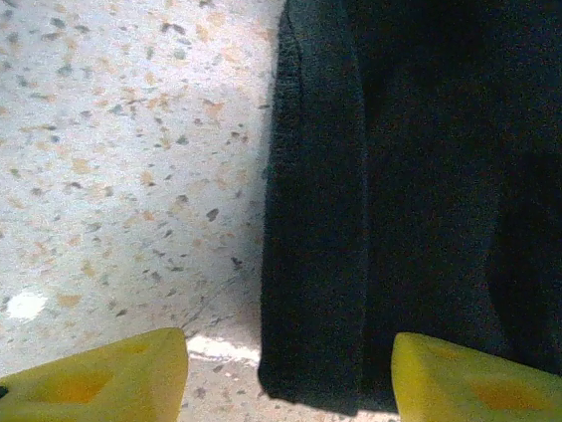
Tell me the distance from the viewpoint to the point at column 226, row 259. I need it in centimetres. 10.7
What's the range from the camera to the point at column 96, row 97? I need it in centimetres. 9.2
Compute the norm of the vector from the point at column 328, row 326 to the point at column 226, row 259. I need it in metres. 0.033
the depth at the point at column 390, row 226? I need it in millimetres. 110
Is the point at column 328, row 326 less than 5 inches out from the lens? yes
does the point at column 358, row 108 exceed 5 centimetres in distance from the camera yes
